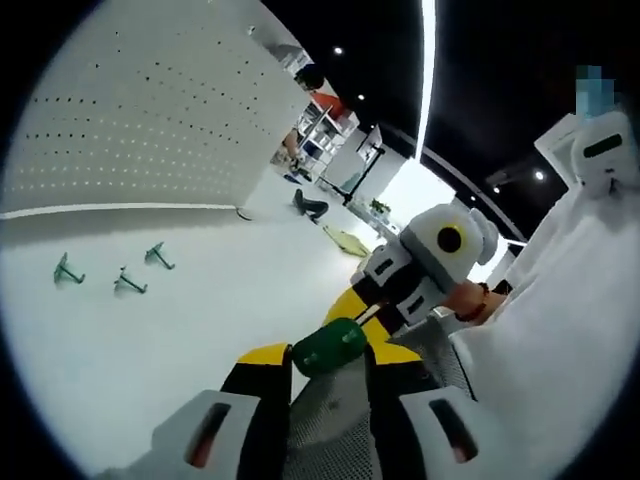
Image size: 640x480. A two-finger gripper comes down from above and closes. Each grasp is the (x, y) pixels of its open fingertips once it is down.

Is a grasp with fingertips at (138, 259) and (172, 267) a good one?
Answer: No

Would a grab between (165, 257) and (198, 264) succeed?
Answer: No

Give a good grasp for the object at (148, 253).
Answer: [[139, 253], [173, 261]]

